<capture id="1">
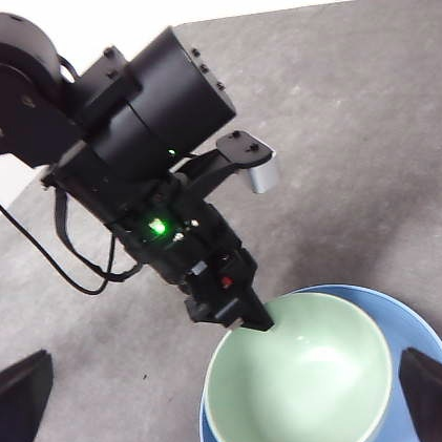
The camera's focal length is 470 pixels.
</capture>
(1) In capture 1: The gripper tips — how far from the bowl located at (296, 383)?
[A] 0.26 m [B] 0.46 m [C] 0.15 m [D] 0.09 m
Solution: [A] 0.26 m
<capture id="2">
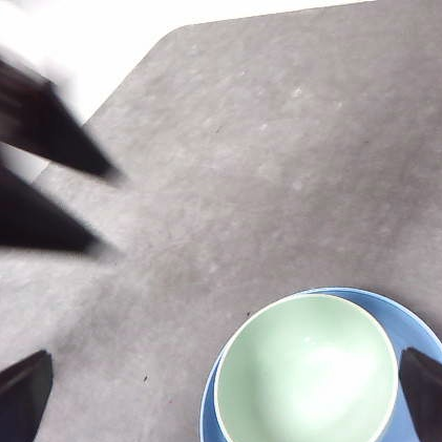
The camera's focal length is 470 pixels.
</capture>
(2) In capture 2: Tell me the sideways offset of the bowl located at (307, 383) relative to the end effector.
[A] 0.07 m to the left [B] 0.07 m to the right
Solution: [B] 0.07 m to the right
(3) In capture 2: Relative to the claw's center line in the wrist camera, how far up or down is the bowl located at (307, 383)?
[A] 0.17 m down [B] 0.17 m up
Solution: [A] 0.17 m down
